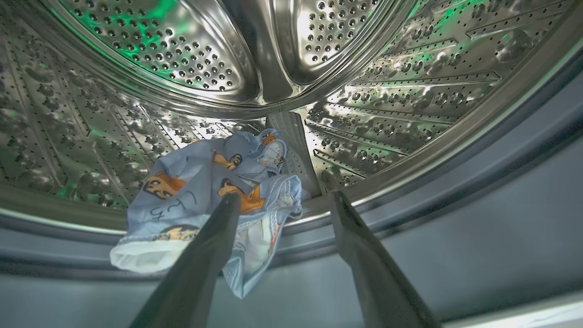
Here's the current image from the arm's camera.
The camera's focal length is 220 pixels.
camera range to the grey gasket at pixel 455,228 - 12.2 cm
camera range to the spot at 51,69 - 25.6 cm
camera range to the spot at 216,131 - 37.3 cm
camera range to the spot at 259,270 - 15.1 cm
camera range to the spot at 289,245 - 17.1 cm
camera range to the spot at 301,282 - 15.1 cm
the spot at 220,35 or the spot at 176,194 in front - The spot at 176,194
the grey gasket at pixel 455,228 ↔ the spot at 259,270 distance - 12.3 cm
